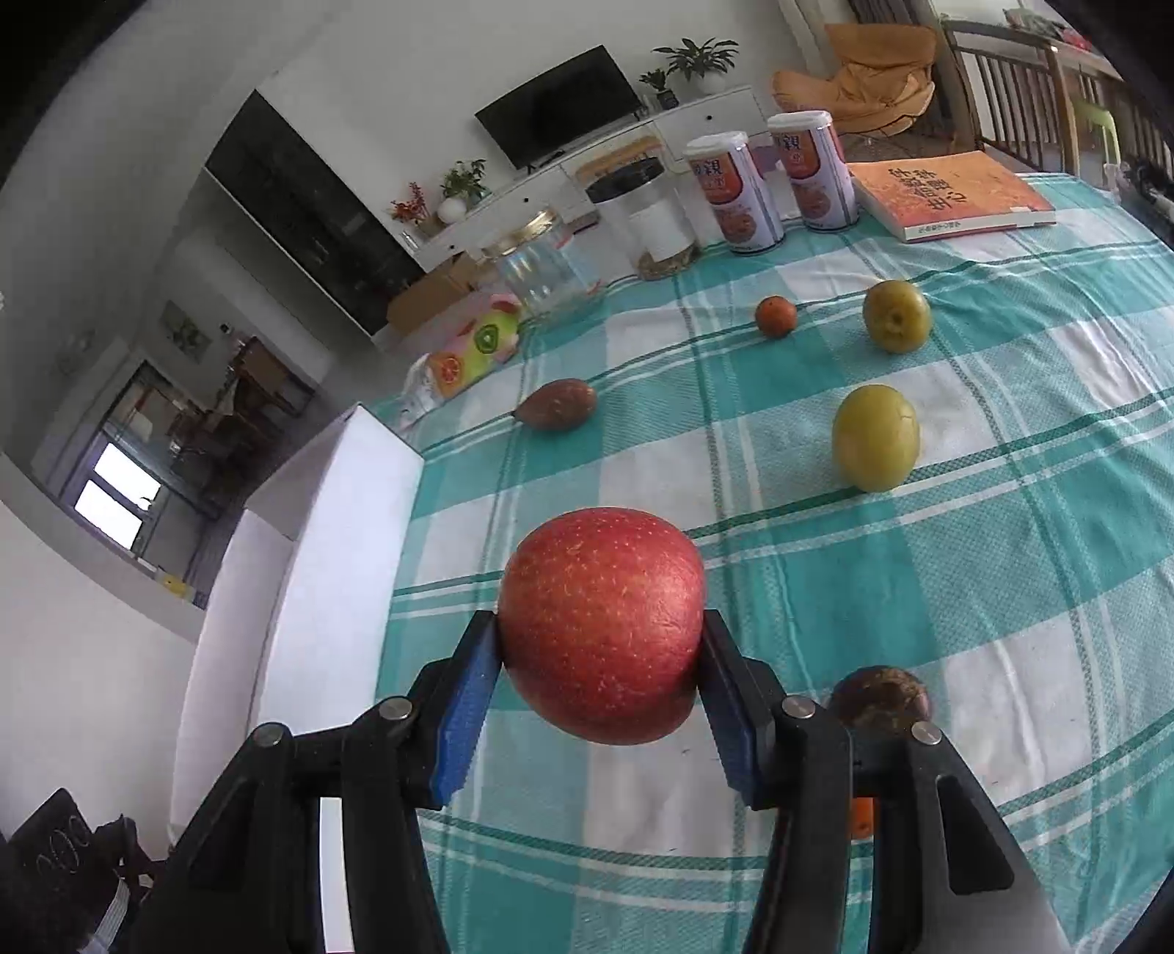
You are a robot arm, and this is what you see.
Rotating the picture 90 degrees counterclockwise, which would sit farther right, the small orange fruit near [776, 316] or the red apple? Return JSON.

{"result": "the red apple"}

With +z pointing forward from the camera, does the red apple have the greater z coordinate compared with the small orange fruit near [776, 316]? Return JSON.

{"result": "no"}

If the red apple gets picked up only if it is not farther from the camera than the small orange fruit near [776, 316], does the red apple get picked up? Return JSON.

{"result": "yes"}

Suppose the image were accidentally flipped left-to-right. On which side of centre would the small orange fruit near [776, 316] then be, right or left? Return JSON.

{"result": "left"}

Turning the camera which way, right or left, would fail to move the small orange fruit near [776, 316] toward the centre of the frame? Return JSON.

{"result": "left"}

